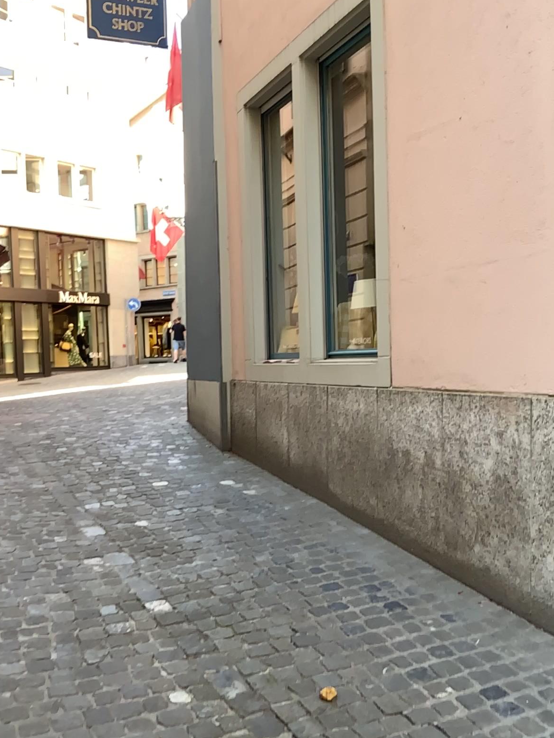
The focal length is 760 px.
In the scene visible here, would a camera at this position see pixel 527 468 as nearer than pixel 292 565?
Yes

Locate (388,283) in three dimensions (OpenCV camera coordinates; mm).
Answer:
(615, -470, 4191)

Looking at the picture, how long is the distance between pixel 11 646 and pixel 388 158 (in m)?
3.01

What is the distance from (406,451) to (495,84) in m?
1.84

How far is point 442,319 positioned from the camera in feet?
12.3

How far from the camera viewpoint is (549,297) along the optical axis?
308 cm

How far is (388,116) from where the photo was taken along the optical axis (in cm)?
414

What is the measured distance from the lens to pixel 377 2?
13.8 ft

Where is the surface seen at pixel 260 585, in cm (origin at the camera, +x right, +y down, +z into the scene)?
(-8, 102, 355)

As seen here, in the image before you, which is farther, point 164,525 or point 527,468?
point 164,525

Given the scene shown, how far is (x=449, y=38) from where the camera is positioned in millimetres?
3600

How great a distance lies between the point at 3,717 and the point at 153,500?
2.53 m

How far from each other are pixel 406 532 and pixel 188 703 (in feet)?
5.92

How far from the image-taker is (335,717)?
2.46 metres

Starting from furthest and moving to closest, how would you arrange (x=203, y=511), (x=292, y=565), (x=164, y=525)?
(x=203, y=511)
(x=164, y=525)
(x=292, y=565)

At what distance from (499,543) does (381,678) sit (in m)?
0.93

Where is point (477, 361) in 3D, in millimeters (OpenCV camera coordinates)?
(932, -33, 3515)

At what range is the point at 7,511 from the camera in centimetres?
460

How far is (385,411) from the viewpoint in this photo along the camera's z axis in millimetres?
4233

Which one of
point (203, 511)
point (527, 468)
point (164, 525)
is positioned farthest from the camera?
point (203, 511)

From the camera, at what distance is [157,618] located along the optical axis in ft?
10.5

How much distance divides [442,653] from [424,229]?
6.76 ft
